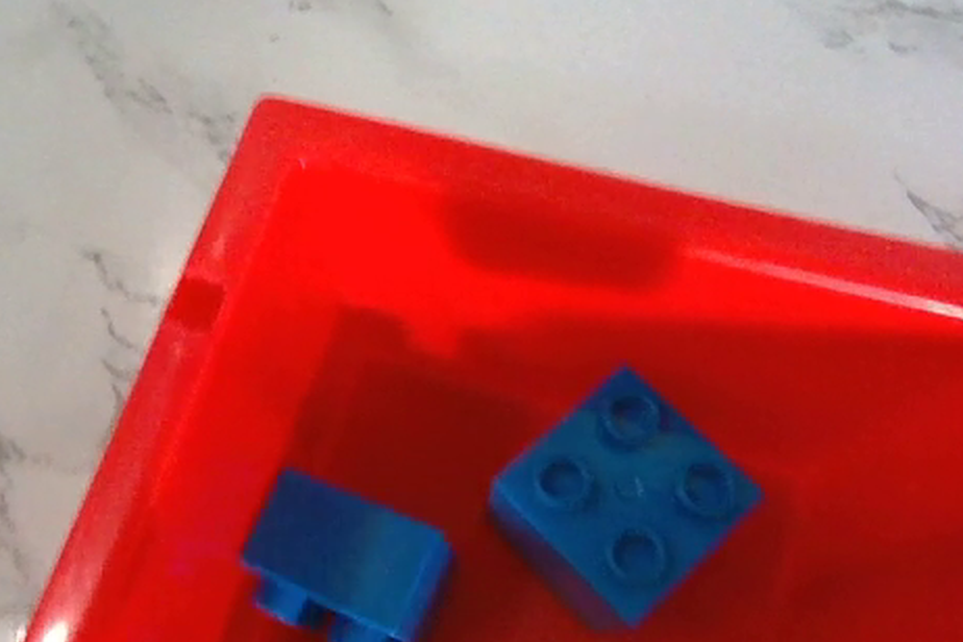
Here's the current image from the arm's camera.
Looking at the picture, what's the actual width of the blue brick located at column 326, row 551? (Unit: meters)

0.034

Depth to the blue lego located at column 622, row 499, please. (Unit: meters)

0.134

